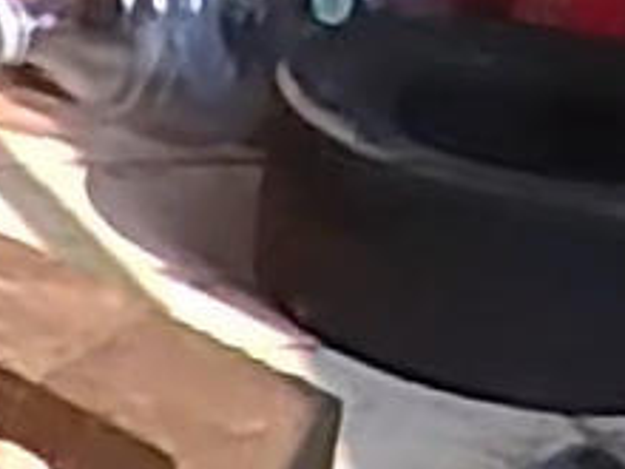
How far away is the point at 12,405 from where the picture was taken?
1.426 meters

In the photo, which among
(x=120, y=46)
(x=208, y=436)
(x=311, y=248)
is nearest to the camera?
(x=208, y=436)

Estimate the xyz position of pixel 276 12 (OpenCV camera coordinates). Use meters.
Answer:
(-0.033, -0.204, 1.990)

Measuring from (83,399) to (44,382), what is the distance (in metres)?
0.042

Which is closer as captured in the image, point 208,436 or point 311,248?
point 208,436

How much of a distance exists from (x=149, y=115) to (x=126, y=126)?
0.028 metres

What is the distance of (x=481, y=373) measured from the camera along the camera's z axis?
5.741 ft

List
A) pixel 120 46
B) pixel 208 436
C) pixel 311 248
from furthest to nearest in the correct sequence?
pixel 120 46
pixel 311 248
pixel 208 436

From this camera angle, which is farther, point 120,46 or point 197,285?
point 120,46

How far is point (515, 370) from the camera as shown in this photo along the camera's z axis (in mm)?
1743

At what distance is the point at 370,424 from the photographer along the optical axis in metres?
1.519

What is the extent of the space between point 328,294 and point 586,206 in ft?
0.826

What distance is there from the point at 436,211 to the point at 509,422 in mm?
178

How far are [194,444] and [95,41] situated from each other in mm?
689

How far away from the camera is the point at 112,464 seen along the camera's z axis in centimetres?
137.8

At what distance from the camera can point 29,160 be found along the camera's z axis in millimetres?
1982

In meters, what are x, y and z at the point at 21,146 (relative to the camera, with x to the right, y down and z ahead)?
(-0.272, -0.082, 1.997)

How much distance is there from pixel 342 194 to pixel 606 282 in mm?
211

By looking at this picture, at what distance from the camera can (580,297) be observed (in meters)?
1.665

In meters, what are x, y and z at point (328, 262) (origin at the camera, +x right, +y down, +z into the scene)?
(0.012, 0.023, 1.714)

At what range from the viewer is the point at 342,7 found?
197.5 centimetres

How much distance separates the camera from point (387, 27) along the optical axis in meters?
1.931
